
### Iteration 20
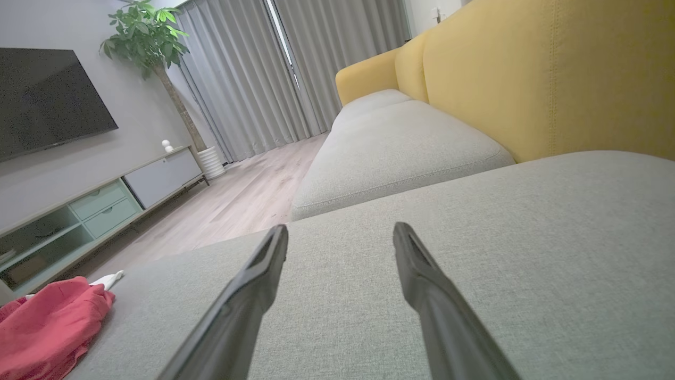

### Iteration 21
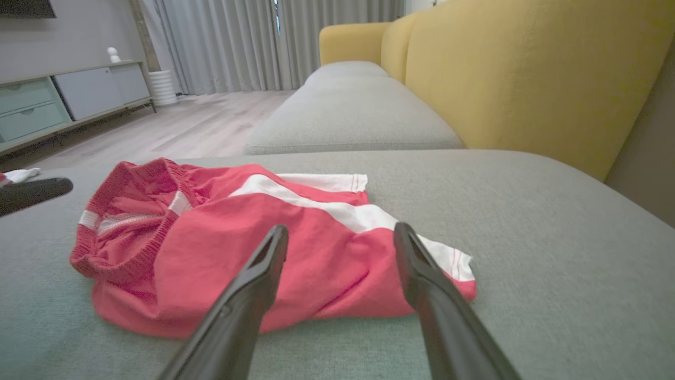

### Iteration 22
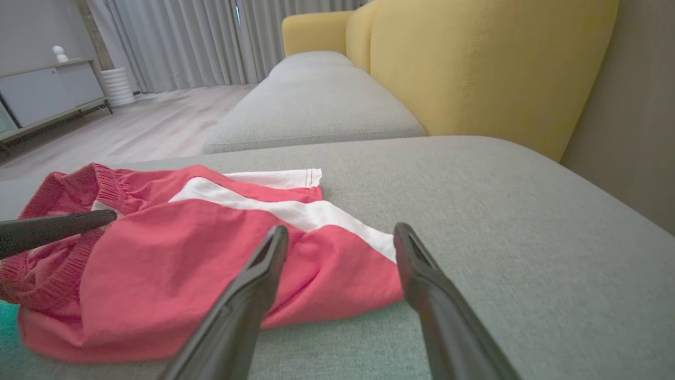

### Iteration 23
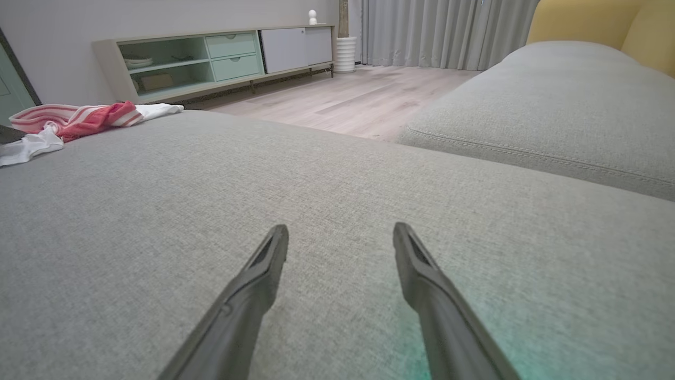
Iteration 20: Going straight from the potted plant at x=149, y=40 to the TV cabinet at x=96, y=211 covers 1.92 m.

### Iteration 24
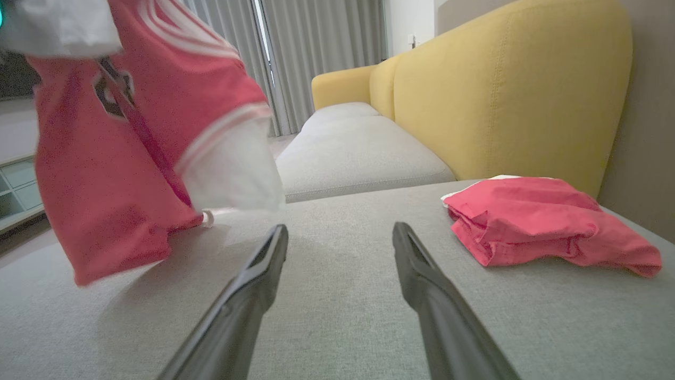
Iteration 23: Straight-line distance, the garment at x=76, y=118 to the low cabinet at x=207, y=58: 1.80 m.
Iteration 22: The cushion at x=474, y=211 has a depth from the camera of 0.26 m.
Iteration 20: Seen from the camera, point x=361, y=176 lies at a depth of 0.66 m.
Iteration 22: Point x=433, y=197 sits 0.28 m from the camera.
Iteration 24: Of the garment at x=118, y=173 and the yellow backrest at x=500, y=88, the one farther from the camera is the yellow backrest.
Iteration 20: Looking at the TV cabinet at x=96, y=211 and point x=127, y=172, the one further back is point x=127, y=172.
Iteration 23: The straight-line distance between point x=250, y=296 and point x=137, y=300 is 0.07 m.
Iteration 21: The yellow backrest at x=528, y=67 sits 0.50 m from the camera.
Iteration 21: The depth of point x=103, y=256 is 0.22 m.
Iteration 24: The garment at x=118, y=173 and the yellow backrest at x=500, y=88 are 0.65 m apart.
